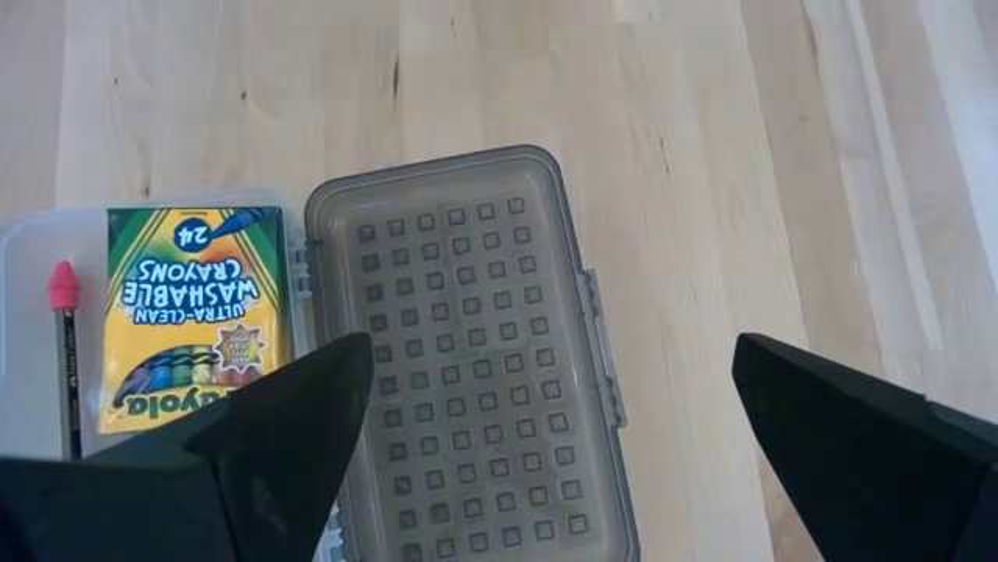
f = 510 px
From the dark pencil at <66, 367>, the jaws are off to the right as seen in the photo.
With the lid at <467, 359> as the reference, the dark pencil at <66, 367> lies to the left in the picture.
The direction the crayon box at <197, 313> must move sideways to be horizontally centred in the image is right.
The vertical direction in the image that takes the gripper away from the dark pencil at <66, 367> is up.
